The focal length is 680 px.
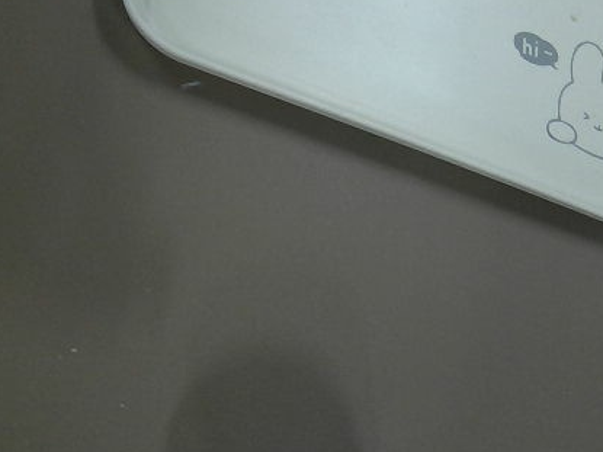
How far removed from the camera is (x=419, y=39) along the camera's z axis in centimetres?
31.9

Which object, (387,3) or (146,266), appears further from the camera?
(387,3)

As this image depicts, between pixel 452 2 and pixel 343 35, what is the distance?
0.212 feet

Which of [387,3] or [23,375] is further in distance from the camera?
[387,3]

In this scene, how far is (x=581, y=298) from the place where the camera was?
0.336 metres

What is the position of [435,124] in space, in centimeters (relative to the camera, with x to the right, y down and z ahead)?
(6.3, -4.8, 31.7)

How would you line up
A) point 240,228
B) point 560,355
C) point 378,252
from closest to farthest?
point 240,228 < point 378,252 < point 560,355

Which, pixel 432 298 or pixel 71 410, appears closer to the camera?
pixel 71 410

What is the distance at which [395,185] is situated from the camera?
1.006ft

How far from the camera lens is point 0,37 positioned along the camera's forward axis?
0.255 m

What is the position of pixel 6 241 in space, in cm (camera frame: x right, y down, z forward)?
(-10.7, 0.6, 24.7)

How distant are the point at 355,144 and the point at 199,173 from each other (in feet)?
0.237

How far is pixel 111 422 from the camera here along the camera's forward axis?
0.252m

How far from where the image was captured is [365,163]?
0.992 feet

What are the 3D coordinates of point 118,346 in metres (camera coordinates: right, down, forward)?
(-0.069, 0.045, 0.256)

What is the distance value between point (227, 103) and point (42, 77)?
0.072 metres

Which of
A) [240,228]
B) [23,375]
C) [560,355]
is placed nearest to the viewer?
[23,375]

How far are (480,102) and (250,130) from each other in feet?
0.388

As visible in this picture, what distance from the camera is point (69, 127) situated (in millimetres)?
259

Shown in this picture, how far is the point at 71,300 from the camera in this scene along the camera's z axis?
25.2cm

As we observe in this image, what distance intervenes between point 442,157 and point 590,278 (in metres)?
0.105

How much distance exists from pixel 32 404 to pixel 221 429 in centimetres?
7.0

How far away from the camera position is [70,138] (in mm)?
259
